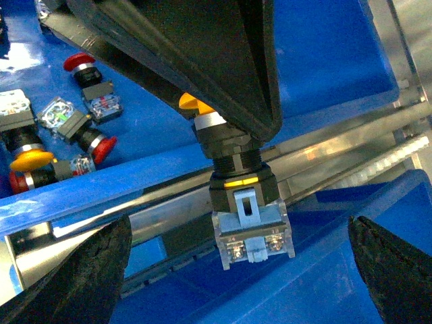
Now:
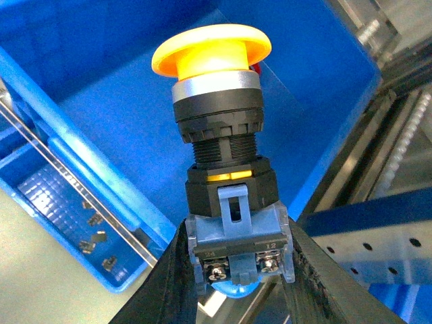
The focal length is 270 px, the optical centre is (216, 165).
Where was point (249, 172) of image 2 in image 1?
moved
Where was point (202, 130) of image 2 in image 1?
moved
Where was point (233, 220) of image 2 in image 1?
moved
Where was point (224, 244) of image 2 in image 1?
moved
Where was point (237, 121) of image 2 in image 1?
moved
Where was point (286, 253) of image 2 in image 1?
on the gripper
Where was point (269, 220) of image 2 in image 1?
moved
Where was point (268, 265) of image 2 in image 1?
moved
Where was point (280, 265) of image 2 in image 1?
on the gripper
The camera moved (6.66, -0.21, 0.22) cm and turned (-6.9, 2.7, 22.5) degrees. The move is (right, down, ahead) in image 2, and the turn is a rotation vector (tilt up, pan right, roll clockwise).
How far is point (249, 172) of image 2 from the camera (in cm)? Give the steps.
Match in image 1: it moved, so can't triangulate
Depth by eye: about 8.0 cm
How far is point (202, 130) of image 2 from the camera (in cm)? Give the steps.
Match in image 1: it moved, so can't triangulate
Depth by eye: about 7.8 cm
